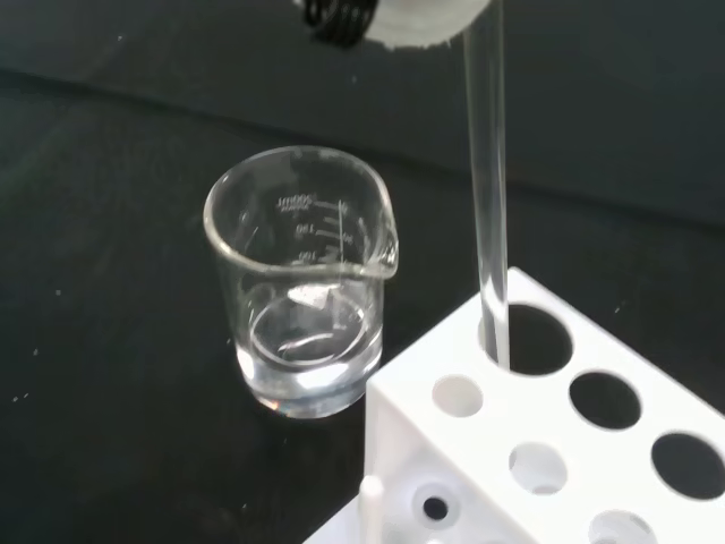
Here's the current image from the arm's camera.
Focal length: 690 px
Tell me the distance from the viewpoint to the rod at pixel x=488, y=204. Tell me briefly.
Around 18.9 cm.
Tell me the distance from the viewpoint to the rack at pixel x=544, y=448. Tell me briefly.
Around 20.3 cm.
Tell me the distance from the viewpoint to the point at x=100, y=288. Tell me briefly.
Around 35.6 cm.
Tell me the distance from the viewpoint to the point at x=73, y=18. Tell me briefly.
Around 53.2 cm.
Tell me the distance from the viewpoint to the point at x=193, y=476. Tell me briefly.
Around 28.9 cm.
Tell me the distance from the viewpoint to the point at x=639, y=119. Tell me briefly.
Around 45.2 cm.
